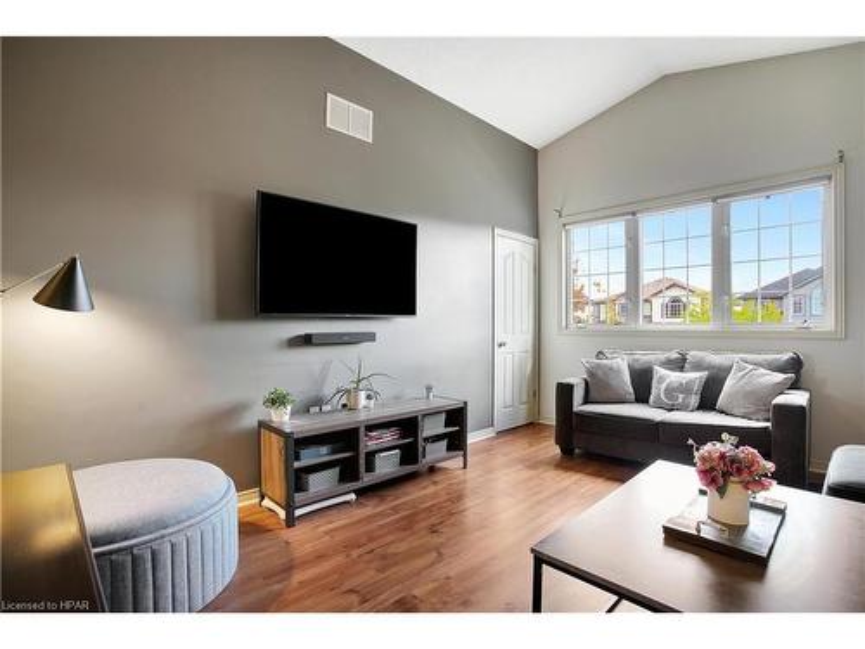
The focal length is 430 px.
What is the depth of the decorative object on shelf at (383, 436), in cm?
277.5
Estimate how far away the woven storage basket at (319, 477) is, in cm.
239.8
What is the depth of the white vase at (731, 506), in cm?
141.1
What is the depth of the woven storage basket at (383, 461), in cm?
271.7
